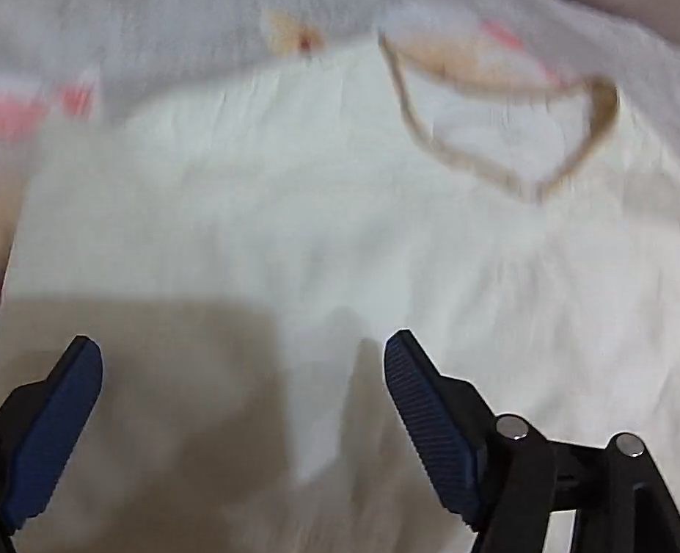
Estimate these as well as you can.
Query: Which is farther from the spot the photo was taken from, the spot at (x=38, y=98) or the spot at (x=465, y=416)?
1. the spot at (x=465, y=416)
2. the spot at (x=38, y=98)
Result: 2
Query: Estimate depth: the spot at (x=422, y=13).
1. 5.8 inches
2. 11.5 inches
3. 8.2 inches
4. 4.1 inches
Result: 2
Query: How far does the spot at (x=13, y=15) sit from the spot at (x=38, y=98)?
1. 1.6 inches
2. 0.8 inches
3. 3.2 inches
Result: 3
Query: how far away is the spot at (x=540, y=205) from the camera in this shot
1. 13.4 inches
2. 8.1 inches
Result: 2
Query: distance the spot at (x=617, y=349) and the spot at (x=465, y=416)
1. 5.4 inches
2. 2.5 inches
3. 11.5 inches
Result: 1
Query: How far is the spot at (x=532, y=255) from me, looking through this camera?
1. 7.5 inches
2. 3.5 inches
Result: 1
